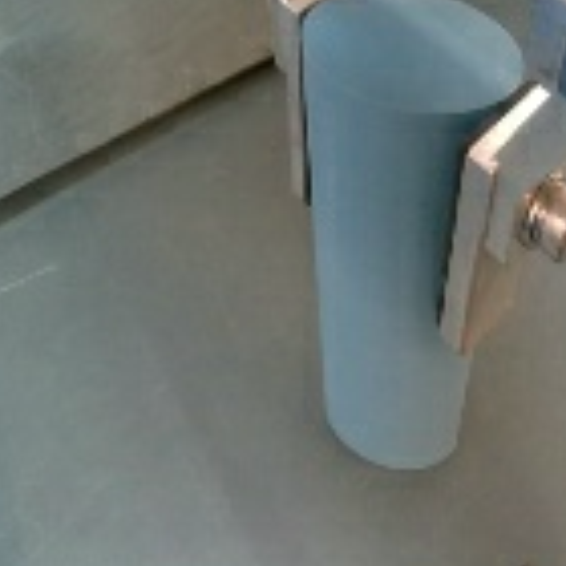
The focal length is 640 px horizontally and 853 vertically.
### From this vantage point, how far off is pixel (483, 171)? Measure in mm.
About 111 millimetres

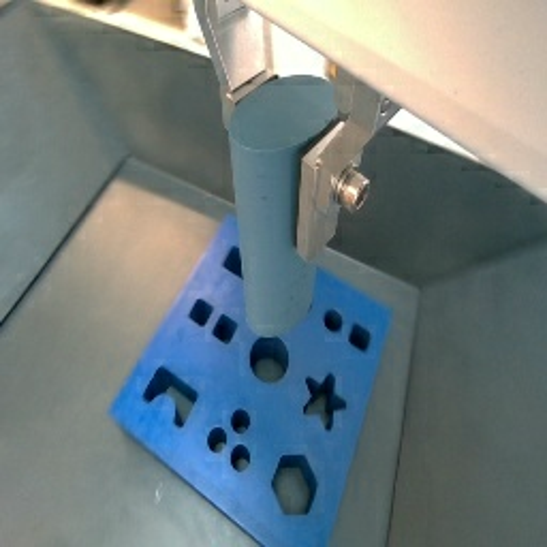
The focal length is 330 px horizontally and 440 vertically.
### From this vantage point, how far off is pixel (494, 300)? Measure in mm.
About 372 millimetres

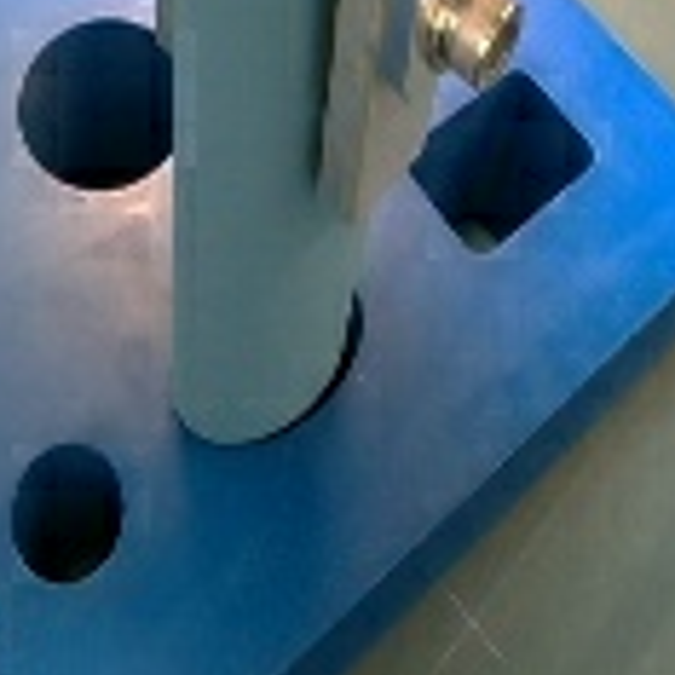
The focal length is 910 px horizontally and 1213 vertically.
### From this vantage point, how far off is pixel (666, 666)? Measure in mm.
About 234 millimetres

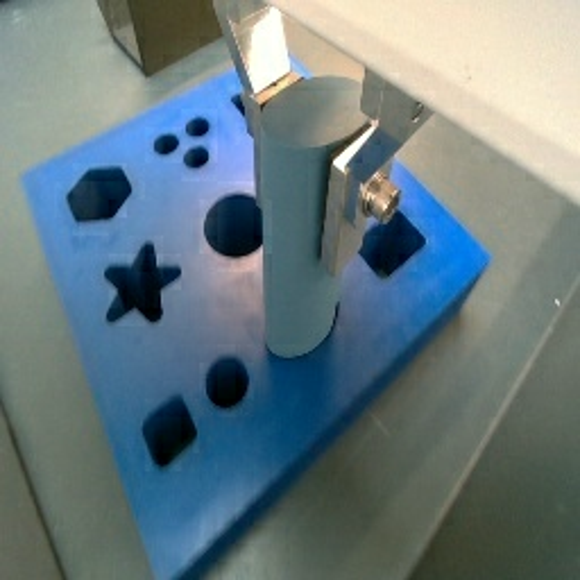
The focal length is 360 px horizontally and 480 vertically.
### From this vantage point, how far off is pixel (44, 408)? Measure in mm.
About 226 millimetres

